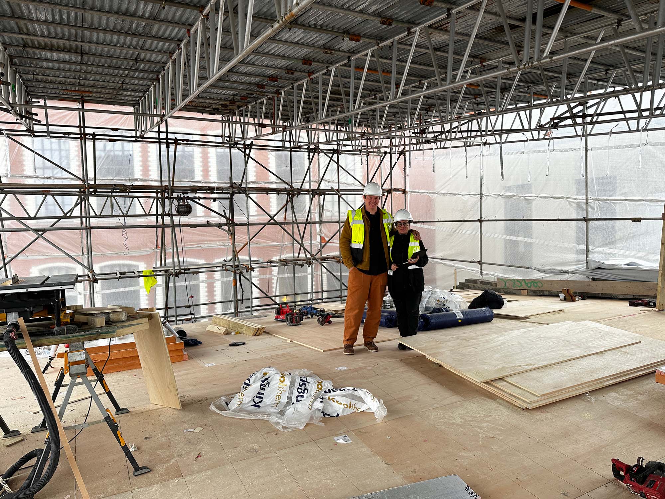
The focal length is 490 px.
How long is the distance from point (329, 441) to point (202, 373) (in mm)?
2530

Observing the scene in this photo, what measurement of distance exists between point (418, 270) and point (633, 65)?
682cm

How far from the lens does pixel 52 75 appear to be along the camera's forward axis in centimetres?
859

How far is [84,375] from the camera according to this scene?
12.2 feet

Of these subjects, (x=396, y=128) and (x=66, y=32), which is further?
(x=396, y=128)

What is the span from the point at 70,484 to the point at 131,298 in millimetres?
12521

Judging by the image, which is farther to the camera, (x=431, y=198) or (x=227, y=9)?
(x=431, y=198)

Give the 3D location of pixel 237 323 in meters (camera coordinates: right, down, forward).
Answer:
(-1.67, 1.30, 8.70)

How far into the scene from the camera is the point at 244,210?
52.7 ft

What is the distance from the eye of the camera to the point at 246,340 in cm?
791

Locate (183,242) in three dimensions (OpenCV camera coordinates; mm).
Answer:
(-4381, -201, 14523)

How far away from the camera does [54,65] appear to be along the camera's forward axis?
312 inches

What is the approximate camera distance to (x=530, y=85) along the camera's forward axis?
10203 mm

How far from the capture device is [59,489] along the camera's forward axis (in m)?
3.42

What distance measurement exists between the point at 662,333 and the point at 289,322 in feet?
19.6

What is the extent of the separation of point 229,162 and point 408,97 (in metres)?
7.12

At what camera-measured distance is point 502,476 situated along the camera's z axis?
3443mm

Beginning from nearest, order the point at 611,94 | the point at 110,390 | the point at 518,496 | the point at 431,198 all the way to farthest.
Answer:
the point at 518,496 < the point at 110,390 < the point at 611,94 < the point at 431,198

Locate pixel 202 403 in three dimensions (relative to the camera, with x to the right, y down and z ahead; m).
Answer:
(-1.30, 1.54, 4.94)

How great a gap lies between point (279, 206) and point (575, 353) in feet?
41.6

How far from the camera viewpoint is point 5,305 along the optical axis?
339cm

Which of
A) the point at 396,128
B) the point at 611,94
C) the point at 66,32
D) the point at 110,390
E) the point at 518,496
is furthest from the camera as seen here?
the point at 396,128

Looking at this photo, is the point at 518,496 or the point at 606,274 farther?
the point at 606,274
